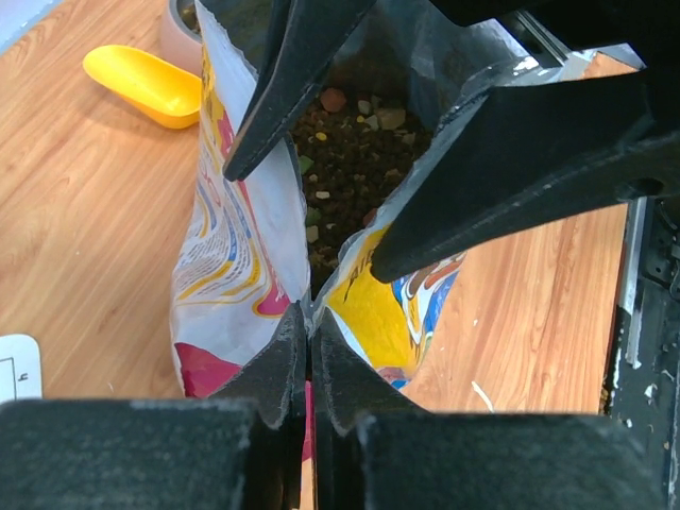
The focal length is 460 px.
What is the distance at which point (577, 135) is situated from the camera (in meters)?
0.110

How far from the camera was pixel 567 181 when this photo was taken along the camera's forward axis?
110mm

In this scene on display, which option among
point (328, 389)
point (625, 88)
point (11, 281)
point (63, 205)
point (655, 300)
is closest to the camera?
point (328, 389)

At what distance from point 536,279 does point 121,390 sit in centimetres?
41.5

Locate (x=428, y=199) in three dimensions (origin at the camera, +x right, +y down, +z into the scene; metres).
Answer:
(0.028, -0.018, 0.148)

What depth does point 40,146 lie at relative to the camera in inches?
17.09

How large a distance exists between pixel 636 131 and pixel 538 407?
397 millimetres

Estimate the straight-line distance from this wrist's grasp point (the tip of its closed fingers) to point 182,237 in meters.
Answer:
0.313

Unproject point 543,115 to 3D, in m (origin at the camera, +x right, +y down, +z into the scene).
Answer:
(0.053, -0.037, 0.124)

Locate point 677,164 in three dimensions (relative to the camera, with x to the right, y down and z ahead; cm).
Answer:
(6.8, -1.8, 9.6)

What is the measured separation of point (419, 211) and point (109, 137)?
41.5 centimetres

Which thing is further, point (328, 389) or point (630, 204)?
point (630, 204)

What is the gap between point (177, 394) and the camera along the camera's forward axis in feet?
1.214

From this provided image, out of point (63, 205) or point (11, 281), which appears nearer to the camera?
point (11, 281)

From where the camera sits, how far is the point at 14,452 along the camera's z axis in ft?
0.100

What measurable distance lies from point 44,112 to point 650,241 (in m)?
0.677

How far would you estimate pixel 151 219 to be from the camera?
1.404ft

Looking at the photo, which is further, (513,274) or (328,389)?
(513,274)

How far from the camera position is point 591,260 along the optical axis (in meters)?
0.521

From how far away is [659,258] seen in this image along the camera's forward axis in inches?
21.08

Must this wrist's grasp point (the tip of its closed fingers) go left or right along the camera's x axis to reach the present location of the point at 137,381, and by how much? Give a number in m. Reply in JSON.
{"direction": "left", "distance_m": 0.157}

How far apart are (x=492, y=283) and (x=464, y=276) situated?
0.099 feet

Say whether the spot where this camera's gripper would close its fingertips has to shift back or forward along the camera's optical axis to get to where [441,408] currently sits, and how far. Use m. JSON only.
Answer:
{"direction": "forward", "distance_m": 0.266}

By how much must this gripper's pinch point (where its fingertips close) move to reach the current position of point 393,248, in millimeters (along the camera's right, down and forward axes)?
(27, -21, 3)

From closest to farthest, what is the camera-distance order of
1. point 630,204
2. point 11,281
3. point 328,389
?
point 328,389 → point 11,281 → point 630,204

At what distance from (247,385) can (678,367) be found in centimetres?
54.8

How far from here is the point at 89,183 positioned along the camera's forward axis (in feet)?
1.408
